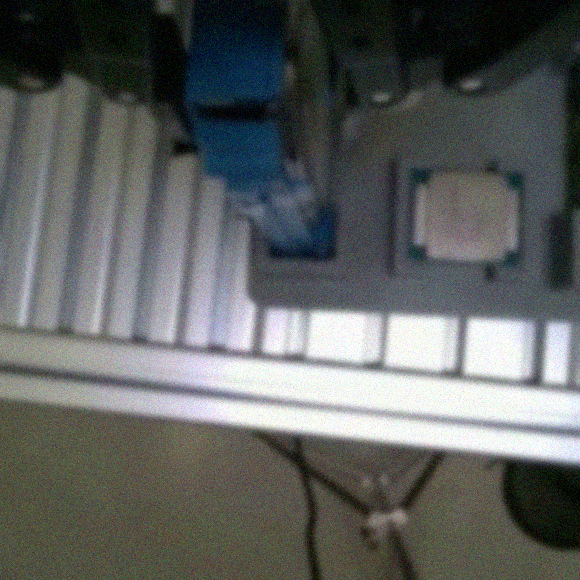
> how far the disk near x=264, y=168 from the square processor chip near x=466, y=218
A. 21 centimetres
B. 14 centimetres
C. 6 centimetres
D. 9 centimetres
B.
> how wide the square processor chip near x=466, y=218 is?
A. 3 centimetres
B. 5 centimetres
B.
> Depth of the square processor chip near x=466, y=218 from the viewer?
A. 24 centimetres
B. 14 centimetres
A.
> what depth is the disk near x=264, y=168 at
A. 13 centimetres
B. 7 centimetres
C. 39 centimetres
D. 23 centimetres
A.
